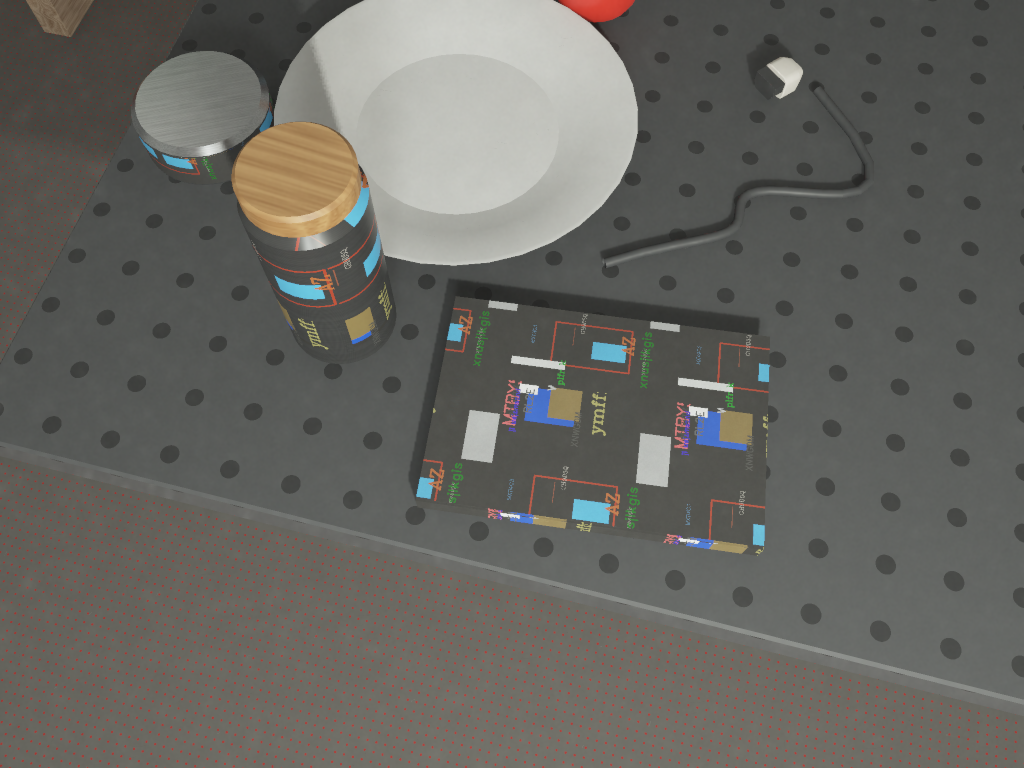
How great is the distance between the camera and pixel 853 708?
1072mm

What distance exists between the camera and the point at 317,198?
0.40 m

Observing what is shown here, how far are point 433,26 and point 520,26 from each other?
2.34 inches

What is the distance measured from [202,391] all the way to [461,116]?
24.3 cm

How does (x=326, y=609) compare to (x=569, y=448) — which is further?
(x=326, y=609)

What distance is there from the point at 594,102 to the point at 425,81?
11.5 cm

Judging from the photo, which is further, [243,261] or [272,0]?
[272,0]

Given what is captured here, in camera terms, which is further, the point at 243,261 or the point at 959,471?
the point at 243,261

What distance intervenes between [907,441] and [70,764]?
3.242ft

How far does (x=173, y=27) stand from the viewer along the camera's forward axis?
1.52 metres

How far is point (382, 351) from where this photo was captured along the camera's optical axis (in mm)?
528

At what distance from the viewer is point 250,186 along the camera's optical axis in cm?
40.2

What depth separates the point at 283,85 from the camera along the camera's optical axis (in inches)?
22.91

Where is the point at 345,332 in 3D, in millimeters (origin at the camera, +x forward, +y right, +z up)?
(486, -89, 28)

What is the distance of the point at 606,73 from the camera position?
1.946 feet

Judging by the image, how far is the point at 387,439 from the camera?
0.51 m

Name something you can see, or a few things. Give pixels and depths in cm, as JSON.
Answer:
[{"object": "jar", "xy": [316, 239], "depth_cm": 41.1}, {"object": "book", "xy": [601, 426], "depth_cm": 49.5}]

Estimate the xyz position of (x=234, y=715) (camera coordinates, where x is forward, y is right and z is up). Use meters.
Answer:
(1.064, -0.325, -0.388)
